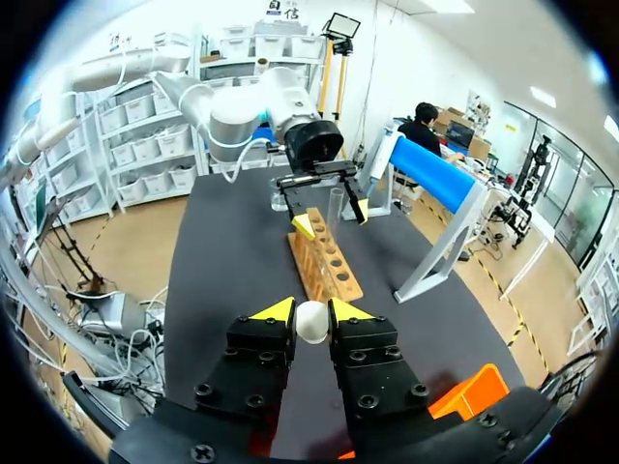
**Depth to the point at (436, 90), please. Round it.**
The point at (436, 90) is at a depth of 2.4 m.

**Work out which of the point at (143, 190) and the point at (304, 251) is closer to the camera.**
Of the point at (304, 251) and the point at (143, 190), the one nearer the lens is the point at (304, 251).

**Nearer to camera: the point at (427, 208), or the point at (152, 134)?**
Looking at the point at (427, 208) and the point at (152, 134), the camera sits closer to the point at (152, 134).

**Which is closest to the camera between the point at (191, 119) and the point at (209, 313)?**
Of the point at (191, 119) and the point at (209, 313), nearest the camera position is the point at (209, 313).

